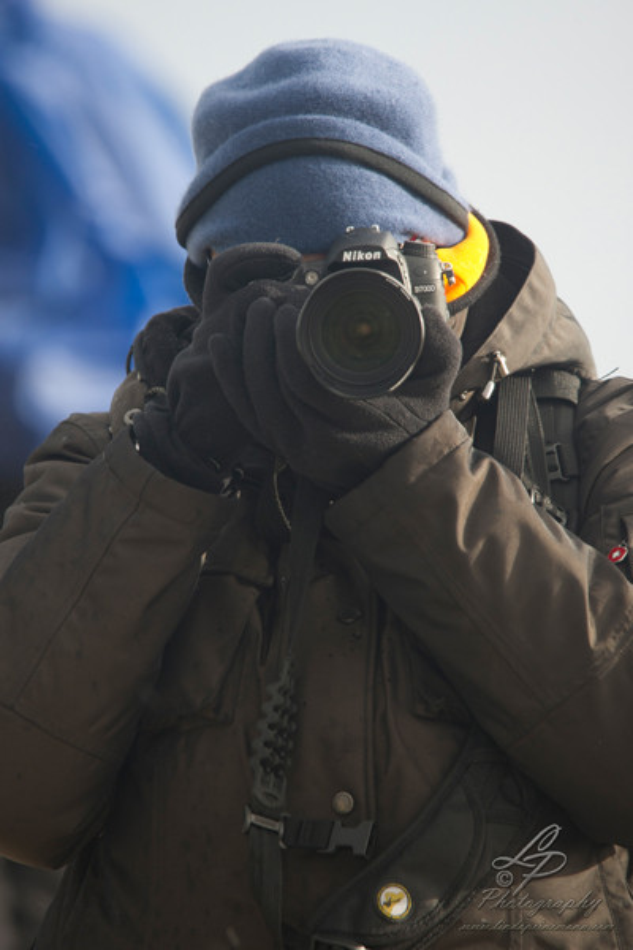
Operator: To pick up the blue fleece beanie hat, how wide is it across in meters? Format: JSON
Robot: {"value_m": 0.192}
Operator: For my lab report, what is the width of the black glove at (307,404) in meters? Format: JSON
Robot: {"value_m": 0.143}
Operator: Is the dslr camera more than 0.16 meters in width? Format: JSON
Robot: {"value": false}
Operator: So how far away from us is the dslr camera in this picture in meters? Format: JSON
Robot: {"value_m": 1.048}
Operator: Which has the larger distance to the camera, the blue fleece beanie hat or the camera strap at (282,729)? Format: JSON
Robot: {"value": "blue fleece beanie hat"}
